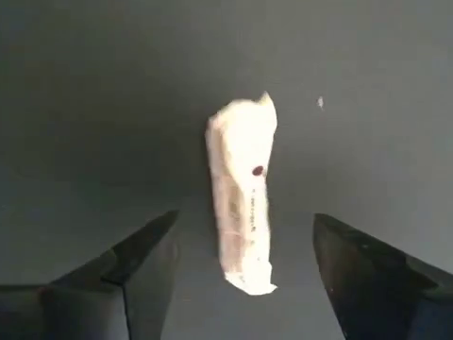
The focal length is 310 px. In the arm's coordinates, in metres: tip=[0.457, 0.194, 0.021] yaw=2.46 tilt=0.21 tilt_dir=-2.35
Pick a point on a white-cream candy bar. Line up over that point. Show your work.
White-cream candy bar: pixel (243, 197)
Going straight down, the gripper lands at: (249, 214)
Offset right in the picture ≈ -0.003 m
Offset up in the picture ≈ 0.007 m
Picture right, in the arm's axes = (cos(yaw), sin(yaw)) = (cos(2.46), sin(2.46)) = (-0.777, 0.630)
Picture up, in the arm's axes = (-sin(yaw), cos(yaw)) = (-0.630, -0.777)
Move = offset right × picture right + offset up × picture up = -0.003 × (-0.777, 0.630) + 0.007 × (-0.630, -0.777) = (-0.002, -0.007) m
Goal = tip + move = (0.457, 0.194) + (-0.002, -0.007) = (0.455, 0.187) m
Distance to move = √((-0.002)² + (-0.007)²) = 0.007 m
Lined up to begin with (within 0.02 m)? 0.007 < 0.02, so yes
